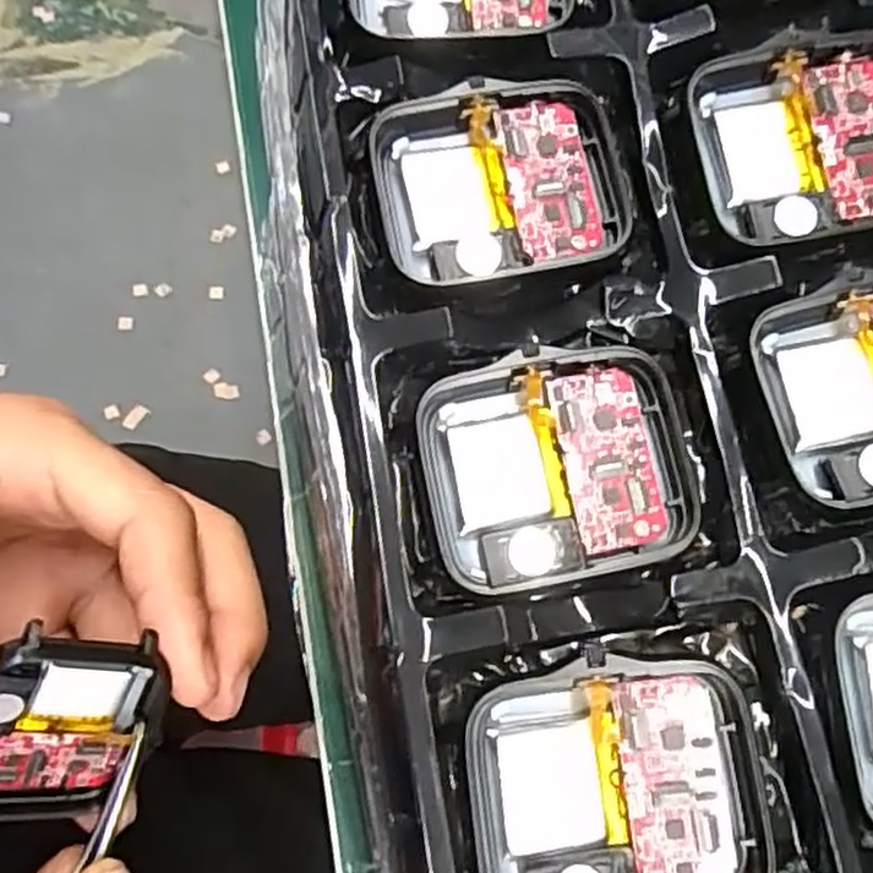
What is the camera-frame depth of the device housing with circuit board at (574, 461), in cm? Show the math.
Edge pixels: (430, 514), (688, 455)
True span across the line of sight ≈ 4.3 cm
Span in the image = sqrt((688 - 430)^2 + (514 - 455)^2) = 265 px
Focal length ≈ 830 px
Depth = focal length * true span / span in the image = 830 * 4.3 / 265 = 13.5 cm
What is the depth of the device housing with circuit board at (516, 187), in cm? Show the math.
Edge pixels: (378, 205), (630, 205)
True span across the line of sight ≈ 4.5 cm
Span in the image = 630 - 378 = 252 px
Depth = focal length * true span / span in the image = 830 * 4.5 / 252 = 14.8 cm
